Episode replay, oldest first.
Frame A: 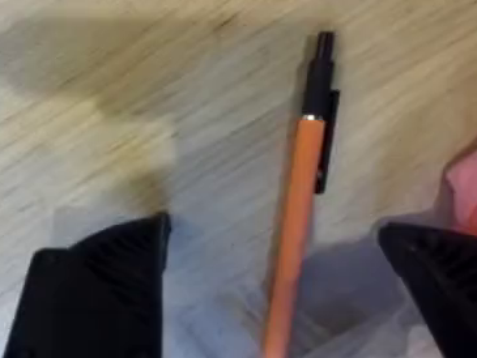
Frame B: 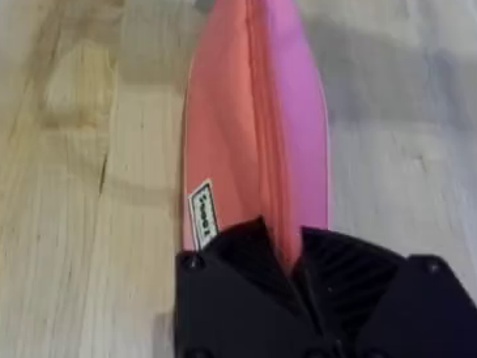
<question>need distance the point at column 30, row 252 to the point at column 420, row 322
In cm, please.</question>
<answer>21.7 centimeters.</answer>
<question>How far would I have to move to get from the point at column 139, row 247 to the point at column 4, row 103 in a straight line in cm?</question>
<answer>14.6 centimeters.</answer>
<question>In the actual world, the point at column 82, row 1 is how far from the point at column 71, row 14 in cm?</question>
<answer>1.7 centimeters.</answer>
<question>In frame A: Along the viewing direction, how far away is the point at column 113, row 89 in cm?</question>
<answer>19.3 centimeters.</answer>
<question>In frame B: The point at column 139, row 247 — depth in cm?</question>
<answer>28.0 centimeters.</answer>
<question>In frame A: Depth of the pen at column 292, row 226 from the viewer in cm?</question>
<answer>20.6 centimeters.</answer>
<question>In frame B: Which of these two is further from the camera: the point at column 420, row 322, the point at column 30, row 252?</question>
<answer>The point at column 30, row 252.</answer>
